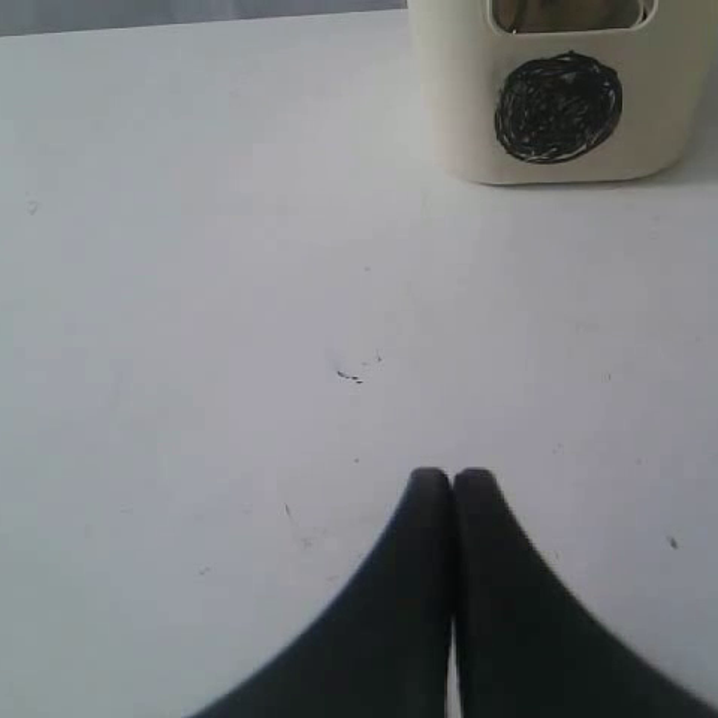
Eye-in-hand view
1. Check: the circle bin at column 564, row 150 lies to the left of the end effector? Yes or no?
no
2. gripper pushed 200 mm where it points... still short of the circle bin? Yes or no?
yes
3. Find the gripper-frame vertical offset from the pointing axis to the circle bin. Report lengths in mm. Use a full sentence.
Viewed through the wrist-mounted camera, the circle bin is displaced vertically from the gripper's boresight by 23 mm up.
